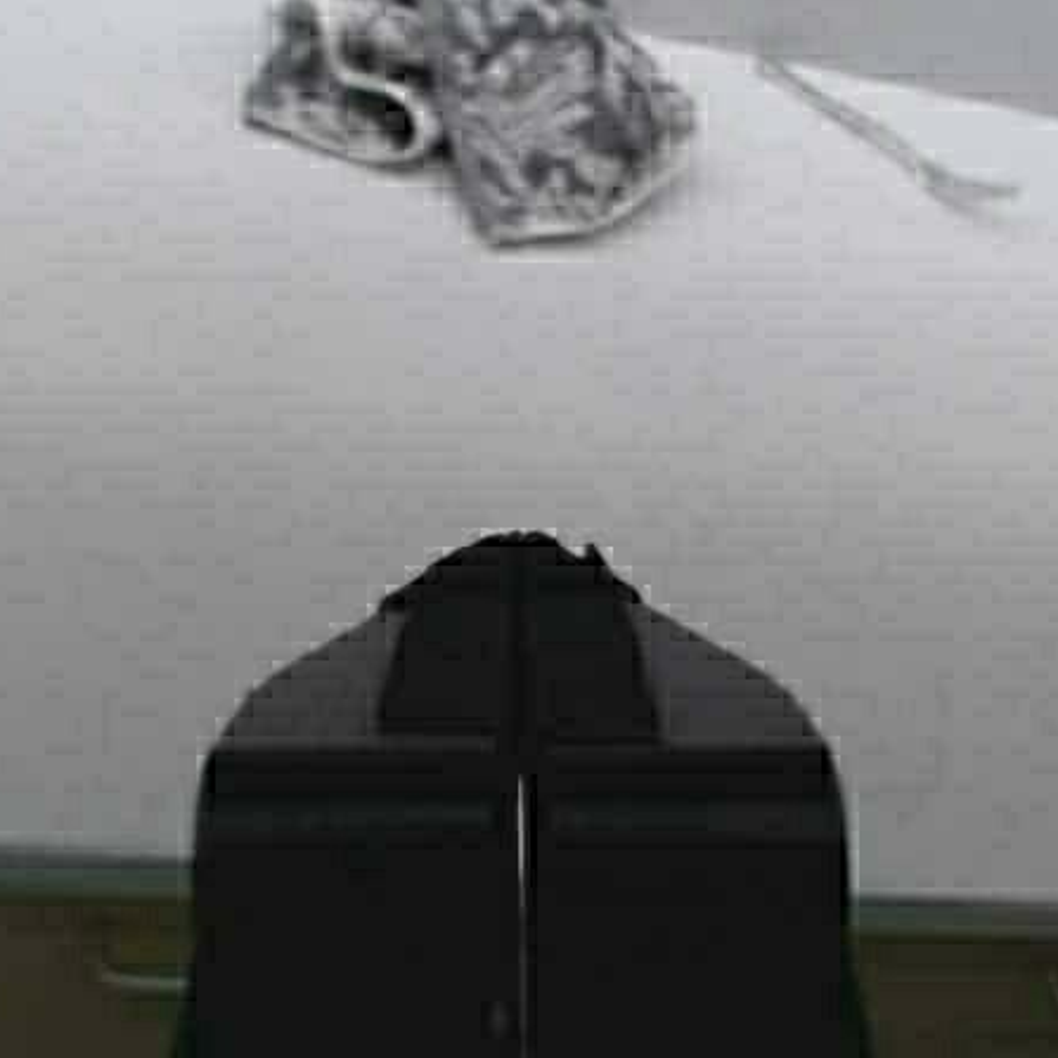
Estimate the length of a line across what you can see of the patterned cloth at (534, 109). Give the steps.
Actual size ≈ 20.9 cm
Endpoints: (270, 46), (685, 145)
Size in the image = √((685 - 270)² + (145 - 46)²) = 427 px
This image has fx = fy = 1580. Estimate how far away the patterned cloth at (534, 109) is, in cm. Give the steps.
Distance from the camera = focal length · actual size / size in the image = 1580 · 20.9 / 427 = 77.3 cm
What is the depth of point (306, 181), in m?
0.74
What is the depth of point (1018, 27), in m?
0.92
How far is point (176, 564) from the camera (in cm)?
58.3
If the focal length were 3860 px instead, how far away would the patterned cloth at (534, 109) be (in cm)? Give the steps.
Distance from the camera = focal length · actual size / size in the image = 3860 · 20.9 / 427 = 188.9 cm
